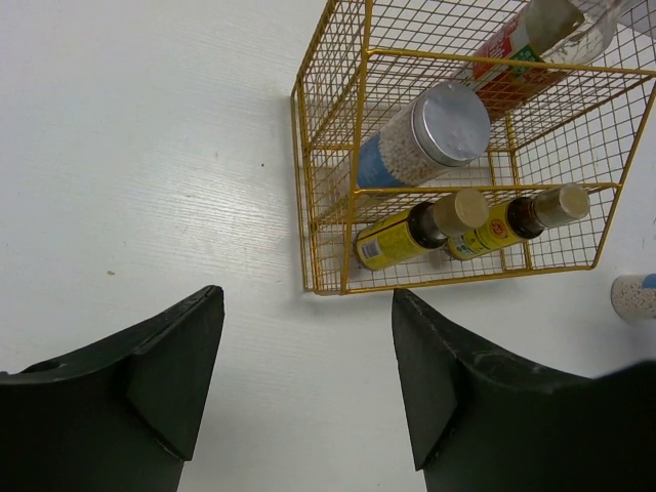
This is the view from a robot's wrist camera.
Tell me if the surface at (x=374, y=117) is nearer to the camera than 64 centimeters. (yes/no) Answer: yes
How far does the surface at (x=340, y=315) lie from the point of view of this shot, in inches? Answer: Its depth is about 16.9 inches.
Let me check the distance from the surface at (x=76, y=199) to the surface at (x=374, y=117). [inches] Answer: Looks like 12.7 inches.
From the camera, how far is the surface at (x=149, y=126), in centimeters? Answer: 39.8 centimeters.
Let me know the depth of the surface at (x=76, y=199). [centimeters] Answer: I'd estimate 37.2 centimeters.
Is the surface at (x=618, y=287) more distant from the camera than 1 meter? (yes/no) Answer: no
